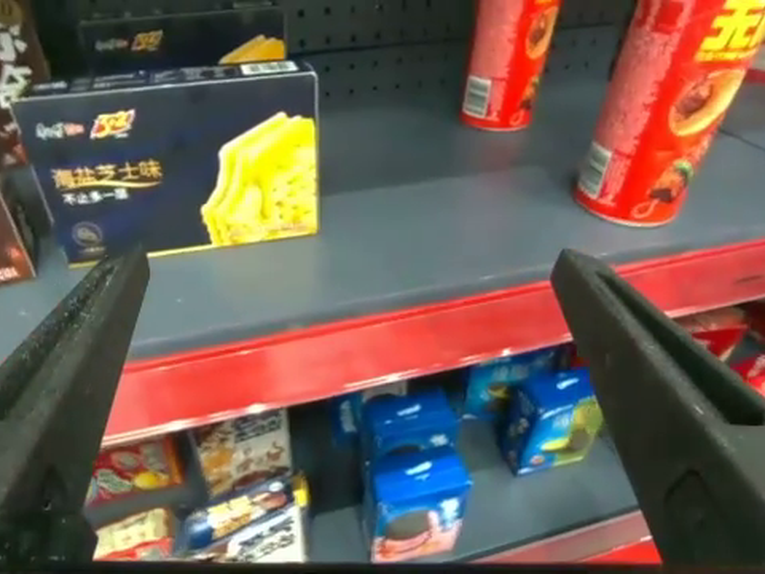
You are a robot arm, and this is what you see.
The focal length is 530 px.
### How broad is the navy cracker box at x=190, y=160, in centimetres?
About 10.6 centimetres

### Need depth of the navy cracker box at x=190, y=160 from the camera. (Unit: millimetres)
About 300 millimetres

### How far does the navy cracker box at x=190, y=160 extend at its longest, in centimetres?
About 15.9 centimetres

